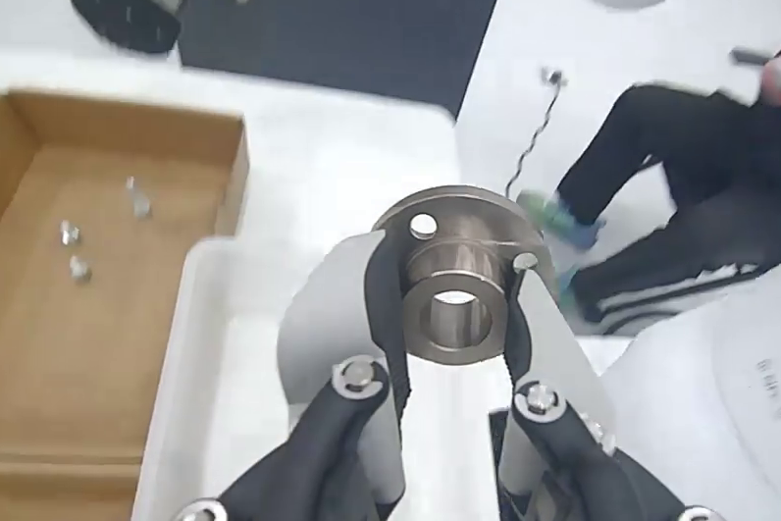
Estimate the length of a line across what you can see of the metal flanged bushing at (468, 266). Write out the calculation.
Actual span ≈ 5.0 cm
Endpoints: (447, 186), (492, 356)
Span in pixels = √((492 - 447)² + (356 - 186)²) = 176 px
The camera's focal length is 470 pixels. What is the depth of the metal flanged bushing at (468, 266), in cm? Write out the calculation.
Distance from the camera = focal length · actual span / span in pixels = 470 · 5.0 / 176 = 13.4 cm
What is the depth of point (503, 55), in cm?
209.0
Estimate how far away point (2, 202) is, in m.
0.405
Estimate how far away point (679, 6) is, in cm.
299.3
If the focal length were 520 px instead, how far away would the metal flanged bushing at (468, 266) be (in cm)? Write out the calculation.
Distance from the camera = focal length · actual span / span in pixels = 520 · 5.0 / 176 = 14.8 cm
